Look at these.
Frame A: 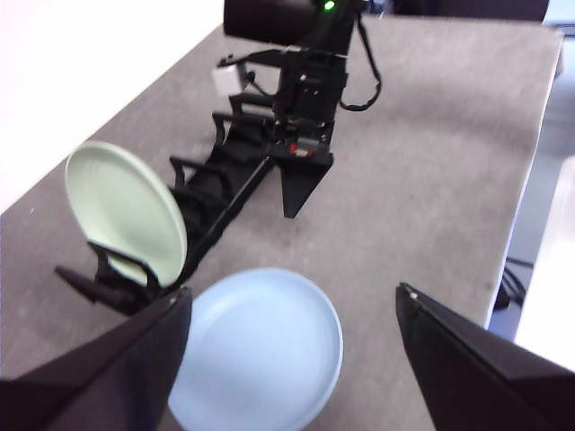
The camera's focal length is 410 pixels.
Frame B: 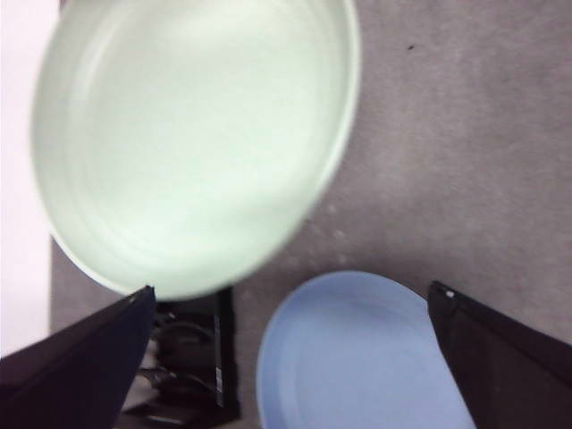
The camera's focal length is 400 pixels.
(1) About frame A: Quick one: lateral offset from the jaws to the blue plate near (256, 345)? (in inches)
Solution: I'd say 1.7 inches to the left.
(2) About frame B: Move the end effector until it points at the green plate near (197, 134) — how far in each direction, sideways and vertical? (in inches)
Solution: 2.3 inches to the left and 1.2 inches up in the gripper's frame.
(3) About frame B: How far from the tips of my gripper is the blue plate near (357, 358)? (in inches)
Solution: Roughly 1.6 inches.
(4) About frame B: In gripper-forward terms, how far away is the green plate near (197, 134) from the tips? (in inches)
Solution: About 5.4 inches, forward only.
